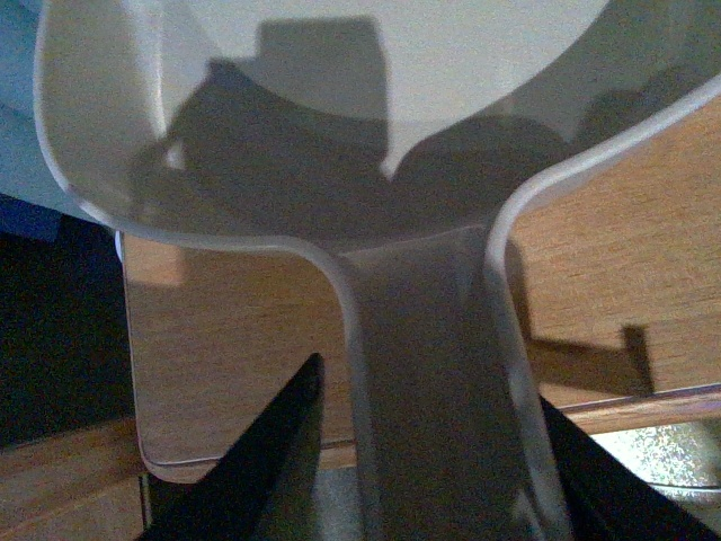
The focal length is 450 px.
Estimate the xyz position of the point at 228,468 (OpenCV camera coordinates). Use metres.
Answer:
(-0.020, 0.029, 0.069)

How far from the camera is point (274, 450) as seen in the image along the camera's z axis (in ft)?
0.239

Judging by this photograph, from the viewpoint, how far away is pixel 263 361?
162mm

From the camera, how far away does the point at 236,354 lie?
16.5cm

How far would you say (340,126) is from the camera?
6.69 inches

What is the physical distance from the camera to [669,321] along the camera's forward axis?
13.1 cm

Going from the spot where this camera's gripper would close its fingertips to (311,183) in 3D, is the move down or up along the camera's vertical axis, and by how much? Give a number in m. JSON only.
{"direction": "up", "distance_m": 0.056}

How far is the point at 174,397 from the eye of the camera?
16.7 cm

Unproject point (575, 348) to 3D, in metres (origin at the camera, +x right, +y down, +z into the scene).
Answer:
(0.066, 0.022, 0.137)

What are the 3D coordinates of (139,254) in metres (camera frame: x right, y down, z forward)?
(-0.089, -0.009, 0.180)

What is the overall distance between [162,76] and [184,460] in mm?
153

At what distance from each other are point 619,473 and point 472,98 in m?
0.129

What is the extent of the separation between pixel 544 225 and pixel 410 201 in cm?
4.5

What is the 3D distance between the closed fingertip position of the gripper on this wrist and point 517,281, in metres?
0.062

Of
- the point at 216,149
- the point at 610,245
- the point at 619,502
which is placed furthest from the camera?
the point at 216,149

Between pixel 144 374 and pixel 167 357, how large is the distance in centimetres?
1.1

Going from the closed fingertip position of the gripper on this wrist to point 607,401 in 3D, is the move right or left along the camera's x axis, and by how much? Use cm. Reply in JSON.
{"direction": "right", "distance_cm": 6.5}

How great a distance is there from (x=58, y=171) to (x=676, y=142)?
18.4cm

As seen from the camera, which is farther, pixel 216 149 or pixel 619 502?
pixel 216 149

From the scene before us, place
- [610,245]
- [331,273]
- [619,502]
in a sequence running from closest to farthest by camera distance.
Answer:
[619,502]
[331,273]
[610,245]

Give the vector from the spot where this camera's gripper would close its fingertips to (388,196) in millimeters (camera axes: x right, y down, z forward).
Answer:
(1, -49, 56)

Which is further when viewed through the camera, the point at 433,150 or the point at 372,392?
the point at 433,150

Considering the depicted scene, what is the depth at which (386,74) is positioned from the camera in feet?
0.545

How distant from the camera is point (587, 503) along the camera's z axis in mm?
63

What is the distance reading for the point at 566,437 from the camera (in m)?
0.075

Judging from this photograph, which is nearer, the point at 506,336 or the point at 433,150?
the point at 506,336

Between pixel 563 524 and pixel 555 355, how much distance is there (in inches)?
3.12
